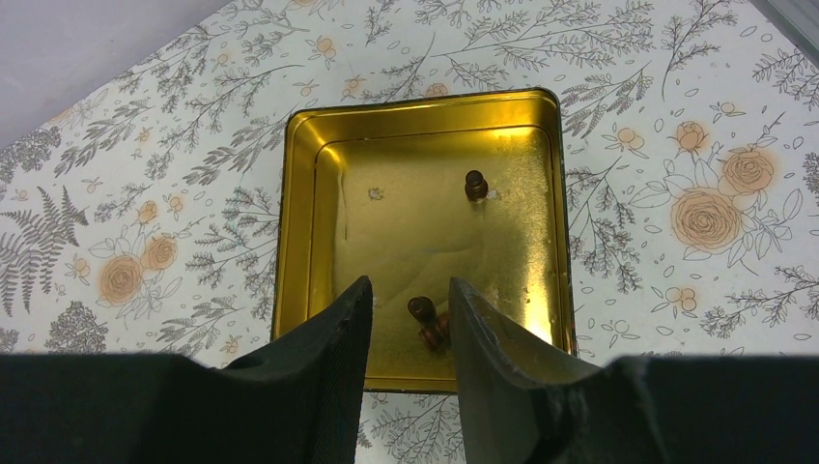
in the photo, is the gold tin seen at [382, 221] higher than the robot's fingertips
yes
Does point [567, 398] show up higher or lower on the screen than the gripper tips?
lower
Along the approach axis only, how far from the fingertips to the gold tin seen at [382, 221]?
4.6in
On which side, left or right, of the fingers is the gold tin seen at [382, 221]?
left
